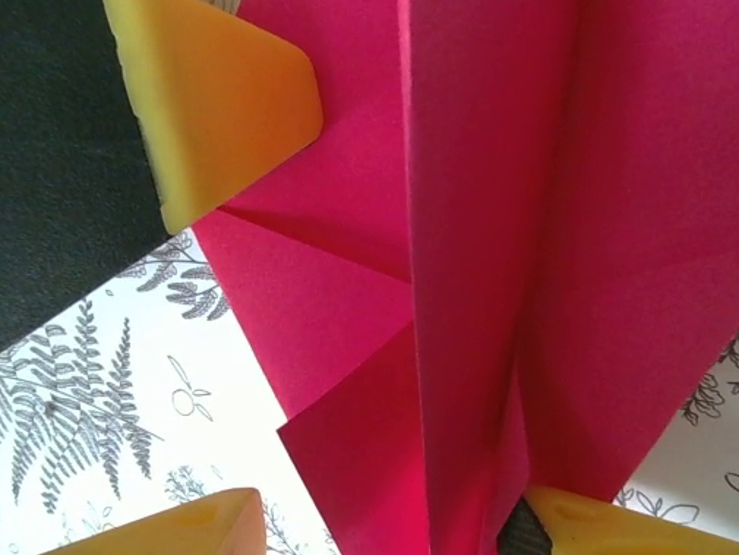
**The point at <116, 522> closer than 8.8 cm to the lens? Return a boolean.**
false

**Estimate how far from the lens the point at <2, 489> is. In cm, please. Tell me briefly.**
Close to 22.2 cm.

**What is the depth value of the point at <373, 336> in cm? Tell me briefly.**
Maybe 10.2 cm.

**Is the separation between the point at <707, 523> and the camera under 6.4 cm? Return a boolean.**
false

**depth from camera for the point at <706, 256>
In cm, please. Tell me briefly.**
8.7 cm from the camera.

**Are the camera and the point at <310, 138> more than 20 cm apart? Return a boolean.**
false

